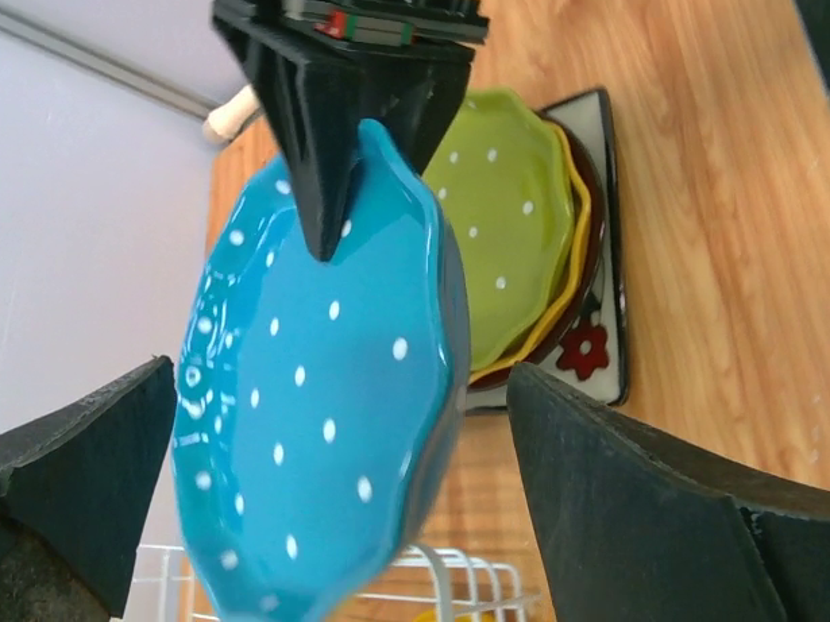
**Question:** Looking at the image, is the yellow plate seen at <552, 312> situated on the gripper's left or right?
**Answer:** right

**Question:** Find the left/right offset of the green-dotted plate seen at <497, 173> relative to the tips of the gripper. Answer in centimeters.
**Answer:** right: 9.8 centimetres

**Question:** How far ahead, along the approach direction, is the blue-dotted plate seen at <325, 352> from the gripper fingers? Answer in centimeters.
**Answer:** 4.4 centimetres

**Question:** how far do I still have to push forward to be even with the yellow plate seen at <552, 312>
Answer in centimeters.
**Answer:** 12.8 centimetres

